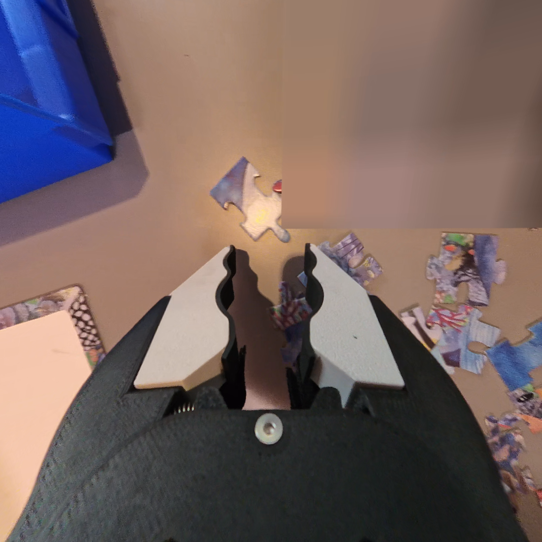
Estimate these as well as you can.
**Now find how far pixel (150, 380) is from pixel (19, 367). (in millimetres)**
206 millimetres.

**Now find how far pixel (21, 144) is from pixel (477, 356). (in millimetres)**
293 millimetres.

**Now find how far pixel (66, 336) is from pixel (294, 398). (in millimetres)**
178 millimetres.

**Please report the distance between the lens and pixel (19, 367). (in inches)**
7.0 inches.

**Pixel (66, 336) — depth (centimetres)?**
17.4 centimetres.

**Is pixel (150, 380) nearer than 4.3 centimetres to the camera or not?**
No.

